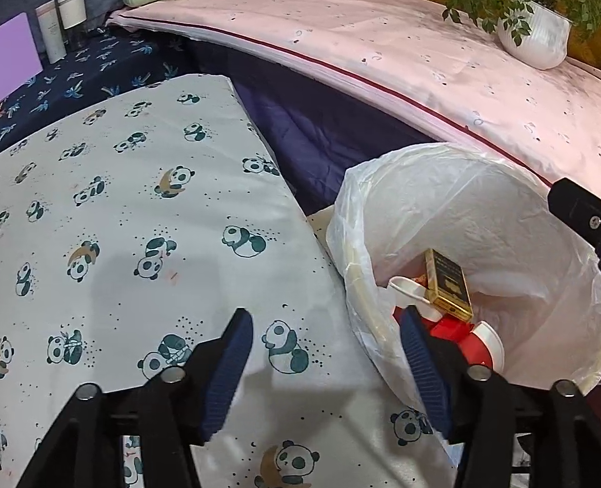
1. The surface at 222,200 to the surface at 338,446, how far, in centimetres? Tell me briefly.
Just about 18.7 cm.
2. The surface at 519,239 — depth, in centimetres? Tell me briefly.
About 28.1 cm from the camera.
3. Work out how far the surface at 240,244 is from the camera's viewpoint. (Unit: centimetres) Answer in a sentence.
It's 21.1 cm away.
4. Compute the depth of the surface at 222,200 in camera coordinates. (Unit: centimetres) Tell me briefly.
About 23.7 cm from the camera.
